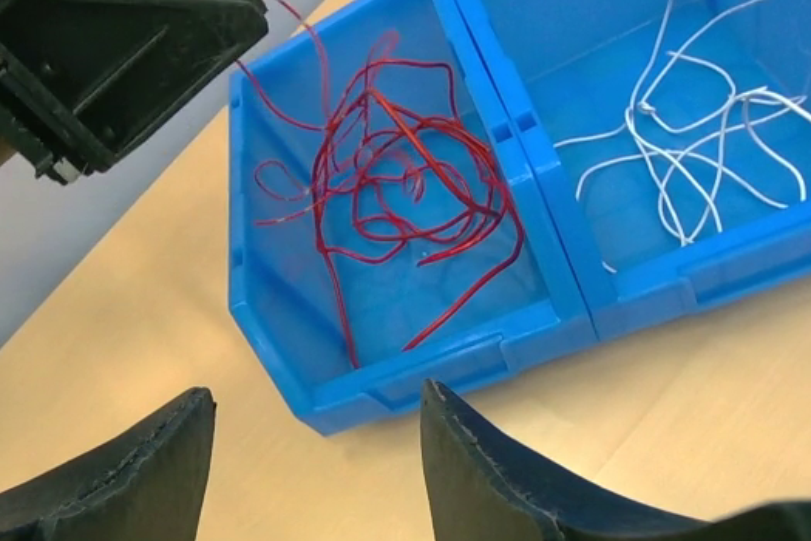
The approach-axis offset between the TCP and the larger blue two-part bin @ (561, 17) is 31 centimeters.
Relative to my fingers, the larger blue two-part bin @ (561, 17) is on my right.
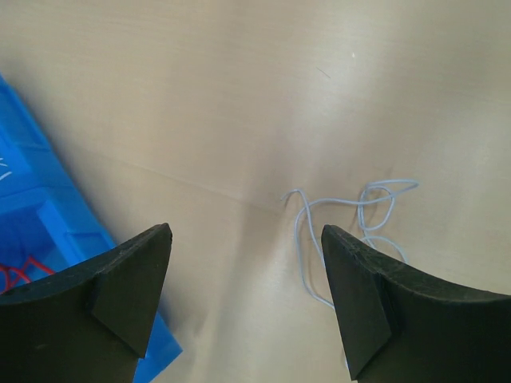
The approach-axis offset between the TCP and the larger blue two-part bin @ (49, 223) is 4 centimeters.
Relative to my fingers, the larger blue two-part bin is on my left.
